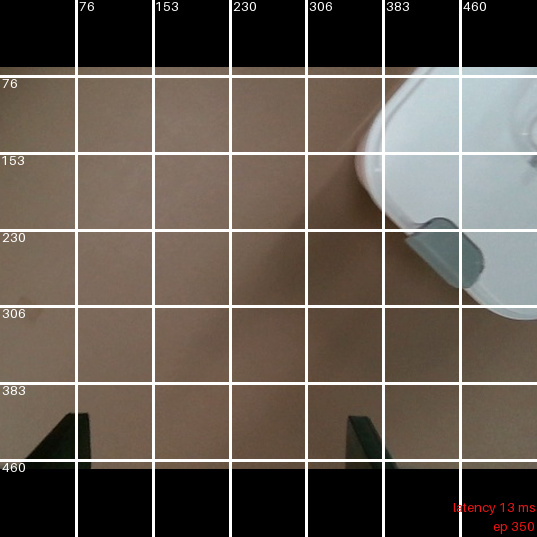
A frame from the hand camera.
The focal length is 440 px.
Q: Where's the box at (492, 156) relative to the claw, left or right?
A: right
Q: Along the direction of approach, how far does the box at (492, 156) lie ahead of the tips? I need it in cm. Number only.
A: 18.5
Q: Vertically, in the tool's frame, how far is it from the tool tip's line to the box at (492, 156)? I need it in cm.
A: up by 12.9
